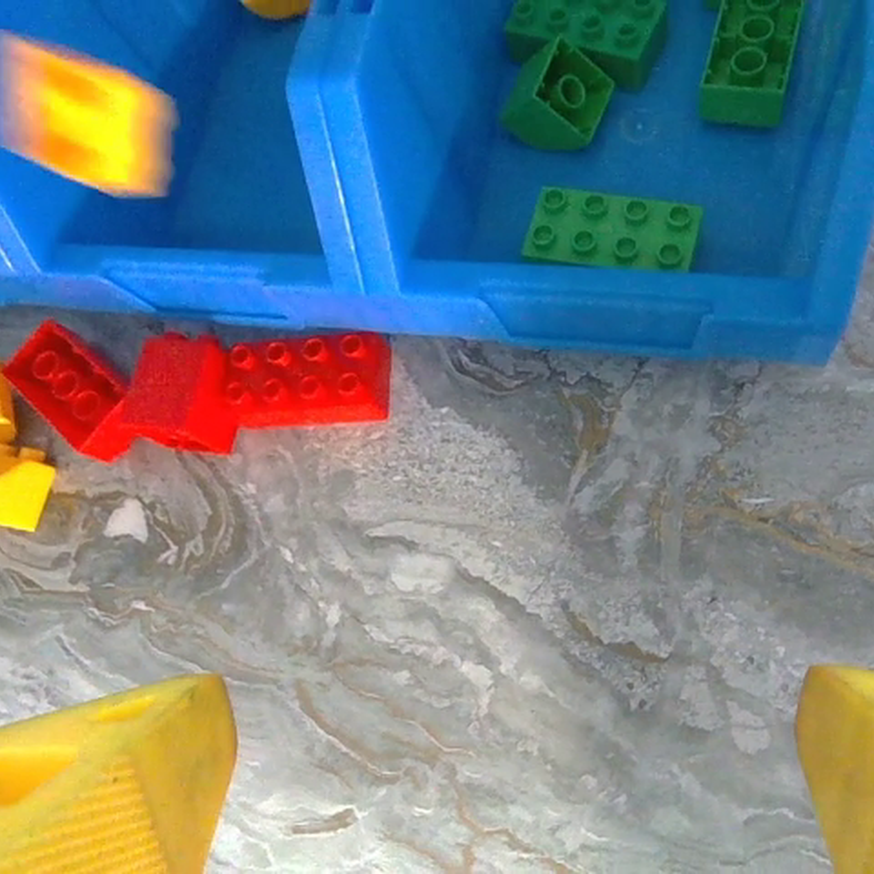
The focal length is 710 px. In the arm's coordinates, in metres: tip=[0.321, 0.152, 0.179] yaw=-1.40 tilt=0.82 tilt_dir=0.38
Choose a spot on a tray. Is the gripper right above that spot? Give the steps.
Tray: at (616, 310)
Where the gripper would land: (618, 703)
Error right in the picture ~ 0.012 m
Error up in the picture ~ 0.117 m
Picture right, in the arm's axes = (cos(yaw), sin(yaw)) = (cos(-1.40), sin(-1.40)) = (0.170, -0.985)
Picture up, in the arm's axes = (-sin(yaw), cos(yaw)) = (0.985, 0.170)
Move = error right * picture right + error up * picture up = 0.012 * (0.170, -0.985) + 0.117 * (0.985, 0.170) = (0.117, 0.008) m
Target = tip + move = (0.321, 0.152) + (0.117, 0.008) = (0.438, 0.160) m
Distance to move = sqrt(0.117**2 + 0.008**2) = 0.117 m
Lined up (within 0.02 m)? 0.117 >= 0.02, so no
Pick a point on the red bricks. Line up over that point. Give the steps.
Red bricks: at (217, 388)
Where the gripper would land: (618, 703)
Error right in the picture ~ -0.149 m
Error up in the picture ~ 0.119 m
Picture right, in the arm's axes = (cos(yaw), sin(yaw)) = (cos(-1.40), sin(-1.40)) = (0.170, -0.985)
Picture up, in the arm's axes = (-sin(yaw), cos(yaw)) = (0.985, 0.170)
Move = error right * picture right + error up * picture up = -0.149 * (0.170, -0.985) + 0.119 * (0.985, 0.170) = (0.092, 0.167) m
Target = tip + move = (0.321, 0.152) + (0.092, 0.167) = (0.413, 0.319) m
Distance to move = sqrt(0.092**2 + 0.167**2) = 0.191 m
Lined up before moving (within 0.02 m)? 0.191 >= 0.02, so no
